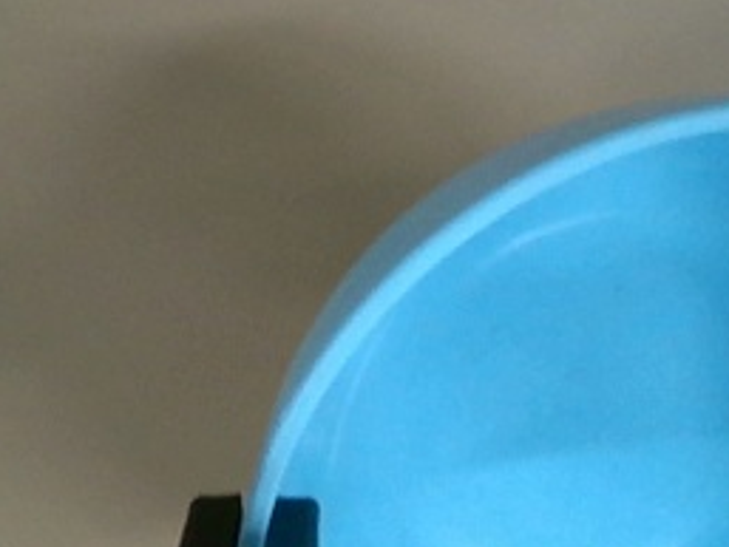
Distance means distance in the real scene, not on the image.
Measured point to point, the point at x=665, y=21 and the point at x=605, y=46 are 1.6cm apart.
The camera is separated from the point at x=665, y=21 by 26.7cm.
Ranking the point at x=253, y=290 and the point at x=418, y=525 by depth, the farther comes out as the point at x=253, y=290.
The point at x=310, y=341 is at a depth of 14.5cm.
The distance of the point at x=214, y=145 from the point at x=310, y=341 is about 12.1cm.
